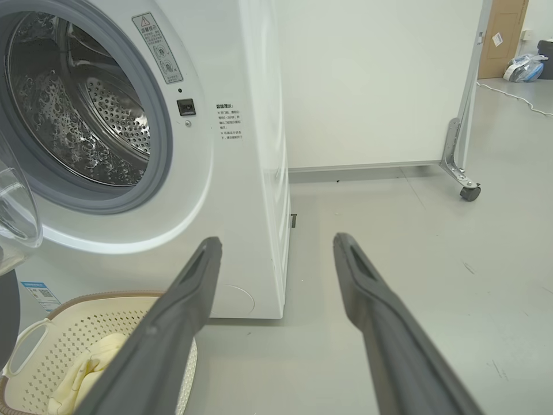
The camera is separated from the point at x=523, y=363 by 505 mm.
Measured from the camera, the point at x=117, y=113 is 721 mm away.
The point at x=465, y=117 sits 976 mm from the camera.
The distance between the lens and the point at x=69, y=115 is 657 mm.
The point at x=390, y=63 appears at a camera distance of 872 mm.
The vector from the point at x=523, y=363 to the point at x=69, y=115 has a length of 1076 mm.
For the point at x=441, y=96 versus the point at x=97, y=114, the deeper object is the point at x=441, y=96.
Measured point to point, the point at x=97, y=114 and the point at x=390, y=63 are 842 mm apart.
